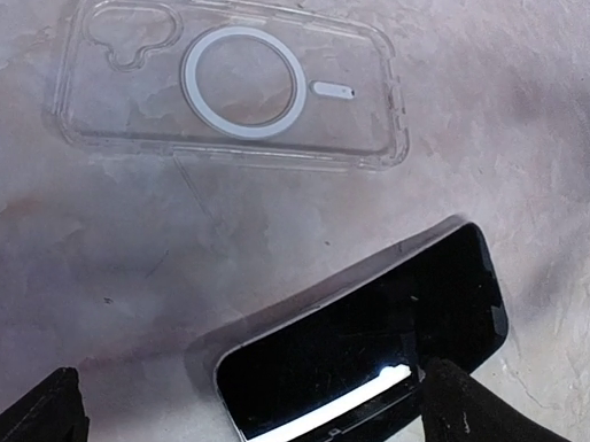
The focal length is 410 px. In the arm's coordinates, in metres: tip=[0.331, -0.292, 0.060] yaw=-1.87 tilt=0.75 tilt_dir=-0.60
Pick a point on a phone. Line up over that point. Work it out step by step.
Phone: pixel (321, 388)
Where the gripper would land: (218, 363)
Gap right in the picture ≈ 0.042 m
Gap up in the picture ≈ -0.013 m
Picture right, in the arm's axes = (cos(yaw), sin(yaw)) = (cos(-1.87), sin(-1.87)) = (-0.295, -0.956)
Picture up, in the arm's axes = (-sin(yaw), cos(yaw)) = (0.956, -0.295)
Move = gap right × picture right + gap up × picture up = 0.042 × (-0.295, -0.956) + (-0.013) × (0.956, -0.295) = (-0.025, -0.036) m
Goal = tip + move = (0.331, -0.292) + (-0.025, -0.036) = (0.306, -0.328) m
Length of the move = √((-0.025)² + (-0.036)²) = 0.044 m
Lined up before the move (within 0.02 m)? 0.044 ≥ 0.02, so no
